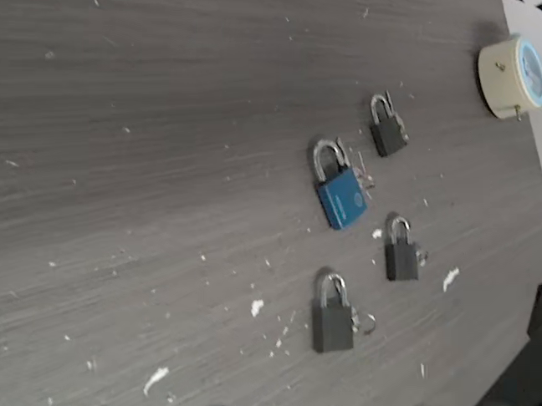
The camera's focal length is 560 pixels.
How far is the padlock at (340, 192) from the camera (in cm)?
41.4
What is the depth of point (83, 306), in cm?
28.1
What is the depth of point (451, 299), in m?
0.53
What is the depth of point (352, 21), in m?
0.51
